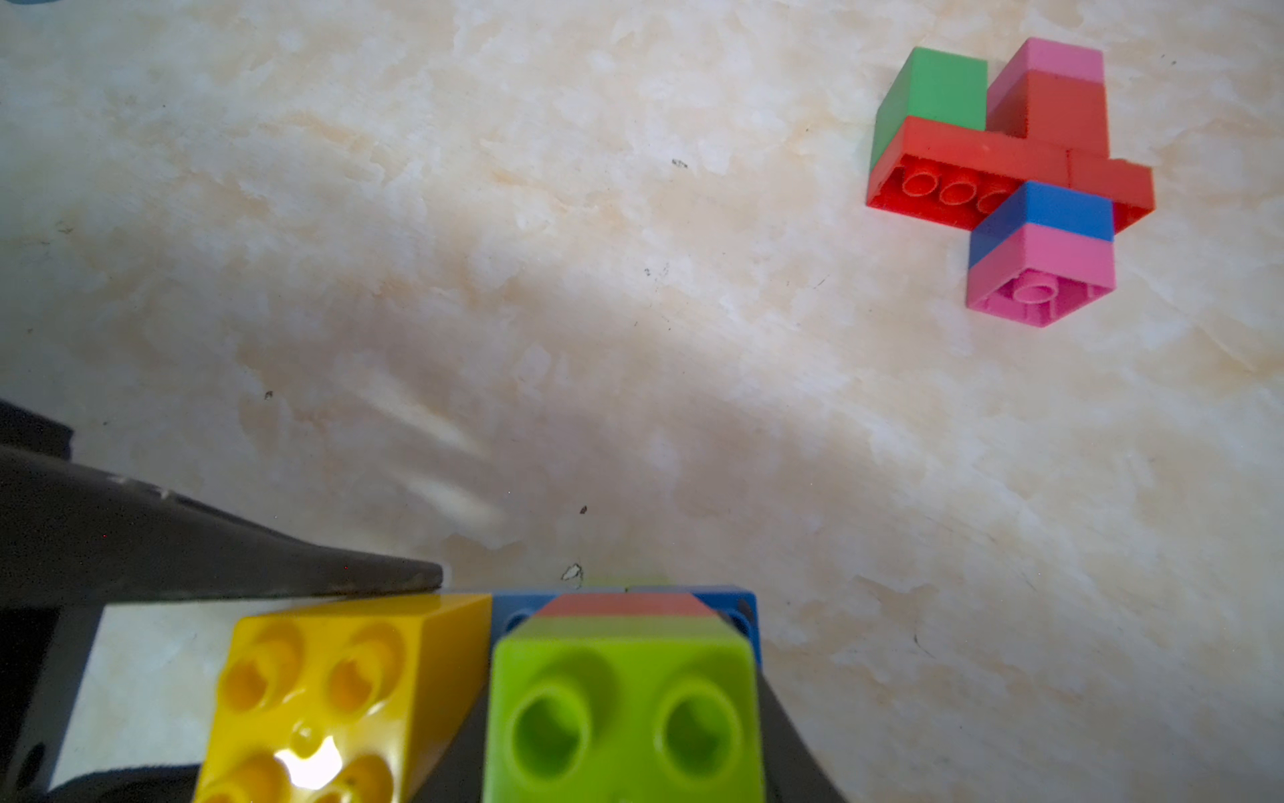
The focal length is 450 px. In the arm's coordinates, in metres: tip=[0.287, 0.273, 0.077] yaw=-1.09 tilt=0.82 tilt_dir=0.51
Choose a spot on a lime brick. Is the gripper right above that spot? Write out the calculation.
Lime brick: at (625, 715)
Where the gripper would land: (633, 611)
Offset right in the image ≈ 0.001 m
Offset up in the image ≈ 0.000 m
Image right, in the arm's axes = (cos(yaw), sin(yaw)) = (cos(-1.09), sin(-1.09)) = (0.462, -0.887)
Image up, in the arm's axes = (-sin(yaw), cos(yaw)) = (0.887, 0.462)
Move = offset right × image right + offset up × image up = 0.001 × (0.462, -0.887) + 0.000 × (0.887, 0.462) = (0.000, -0.001) m
Goal = tip + move = (0.287, 0.273) + (0.000, -0.001) = (0.287, 0.272) m
Length of the move = √(0.000² + (-0.001)²) = 0.001 m
Lined up (within 0.02 m)? 0.001 < 0.02, so yes
